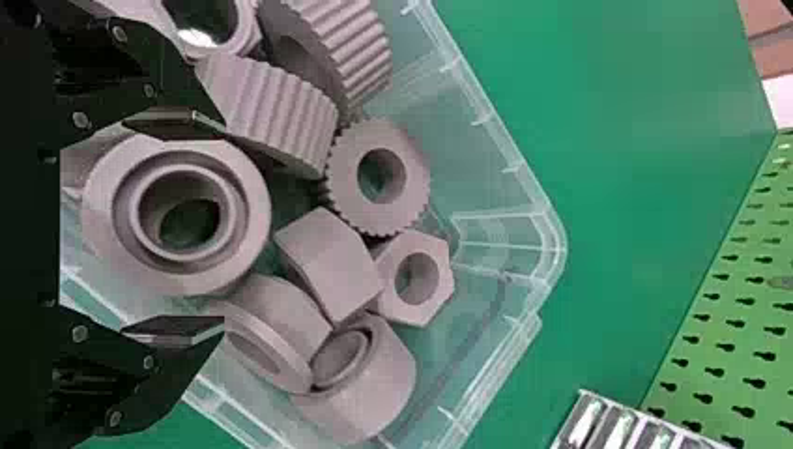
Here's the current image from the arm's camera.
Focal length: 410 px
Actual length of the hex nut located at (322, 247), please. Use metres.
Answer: around 0.085 m
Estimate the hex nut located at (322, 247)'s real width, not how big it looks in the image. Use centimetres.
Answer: around 5.1 cm
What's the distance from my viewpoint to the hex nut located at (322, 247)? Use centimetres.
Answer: around 29.9 cm
